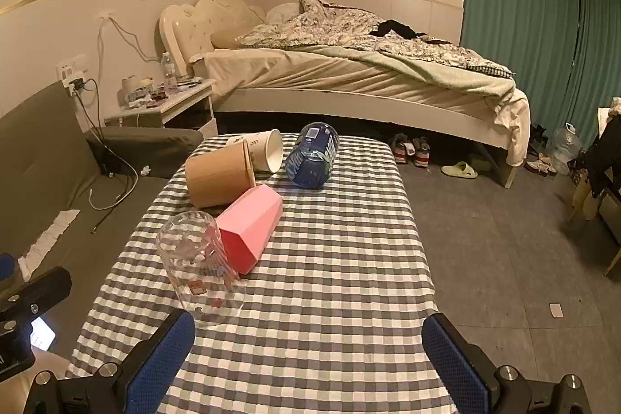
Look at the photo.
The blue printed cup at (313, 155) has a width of 6.3 centimetres.
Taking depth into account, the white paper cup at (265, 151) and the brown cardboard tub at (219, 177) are 9.8 centimetres apart.
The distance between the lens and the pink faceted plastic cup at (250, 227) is 27.4 centimetres.
